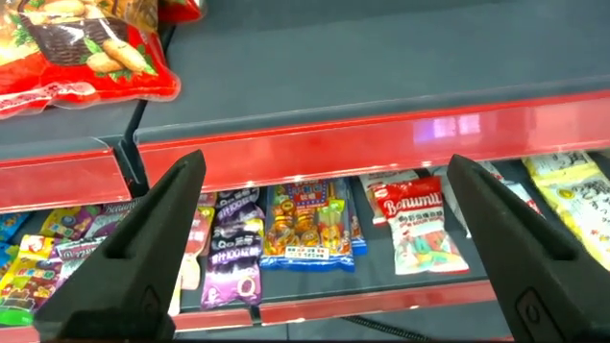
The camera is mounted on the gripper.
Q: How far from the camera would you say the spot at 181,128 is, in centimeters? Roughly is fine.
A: 20 centimeters
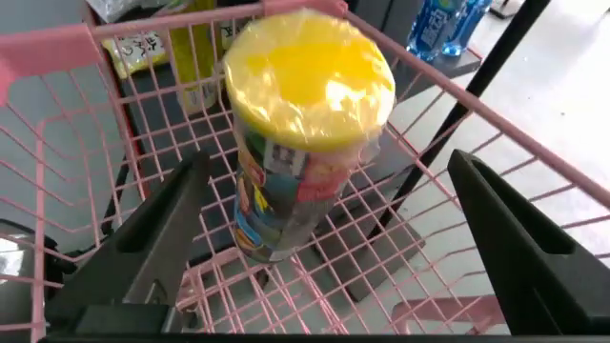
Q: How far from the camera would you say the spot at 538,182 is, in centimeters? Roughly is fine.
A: 127 centimeters
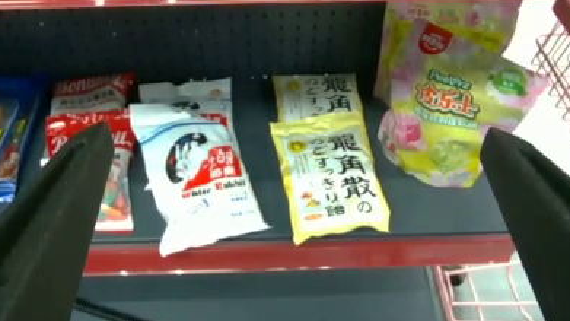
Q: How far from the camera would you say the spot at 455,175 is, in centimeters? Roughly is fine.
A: 62 centimeters
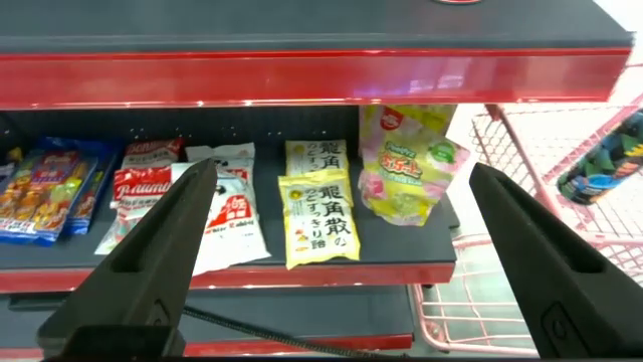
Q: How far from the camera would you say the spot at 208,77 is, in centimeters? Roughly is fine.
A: 23 centimeters
